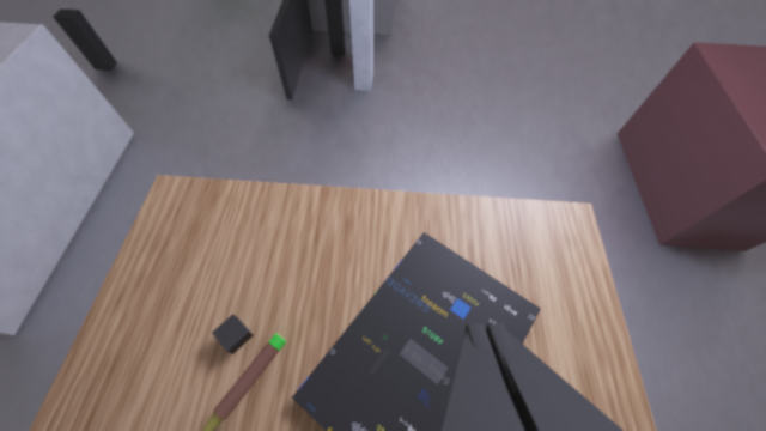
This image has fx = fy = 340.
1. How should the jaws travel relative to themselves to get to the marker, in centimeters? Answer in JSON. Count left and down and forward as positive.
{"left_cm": 17.0, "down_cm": 23.2, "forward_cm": 15.7}
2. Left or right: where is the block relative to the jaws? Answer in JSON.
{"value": "left"}
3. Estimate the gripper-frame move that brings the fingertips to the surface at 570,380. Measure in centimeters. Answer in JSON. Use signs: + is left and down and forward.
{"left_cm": -17.5, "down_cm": 24.9, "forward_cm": 16.7}
